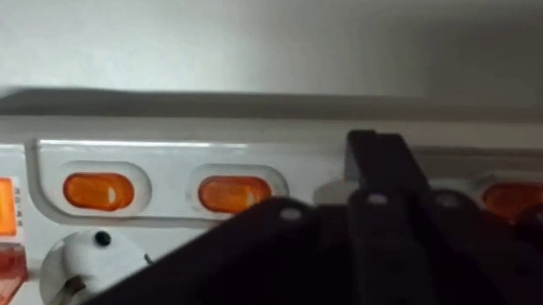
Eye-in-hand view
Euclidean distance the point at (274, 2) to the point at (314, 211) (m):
0.105
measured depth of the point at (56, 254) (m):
0.206
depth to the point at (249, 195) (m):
0.191
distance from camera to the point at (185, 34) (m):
0.215
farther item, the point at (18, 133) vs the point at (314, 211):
point at (18, 133)
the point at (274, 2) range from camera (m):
0.209
